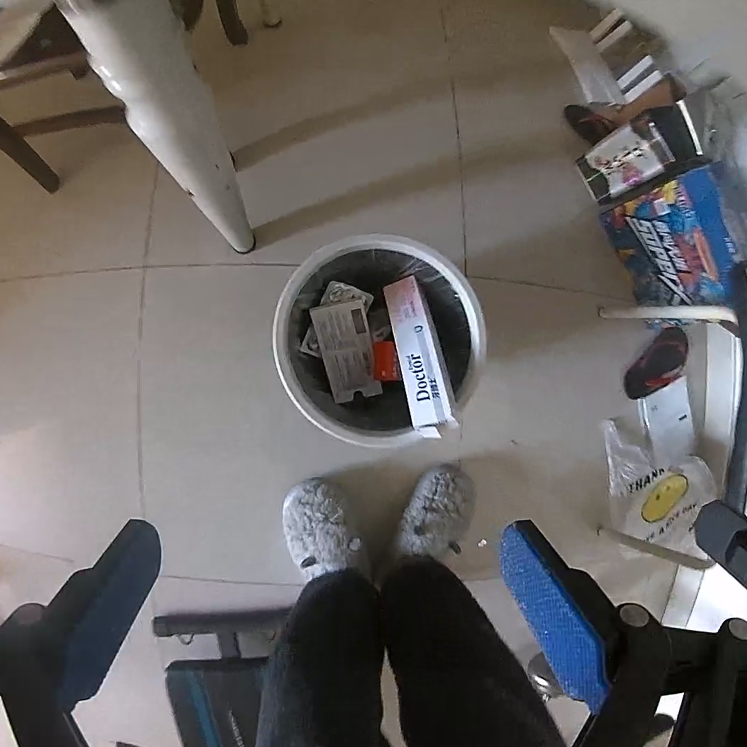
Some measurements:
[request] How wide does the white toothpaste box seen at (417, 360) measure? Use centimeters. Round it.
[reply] ~5 centimeters
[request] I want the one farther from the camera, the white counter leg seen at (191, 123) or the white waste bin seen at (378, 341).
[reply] the white waste bin
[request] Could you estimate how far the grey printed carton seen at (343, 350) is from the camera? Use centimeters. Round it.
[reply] ~60 centimeters
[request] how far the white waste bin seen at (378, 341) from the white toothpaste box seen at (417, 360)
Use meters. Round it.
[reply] ~0.11 meters
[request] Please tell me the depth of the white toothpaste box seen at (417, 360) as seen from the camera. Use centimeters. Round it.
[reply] ~50 centimeters
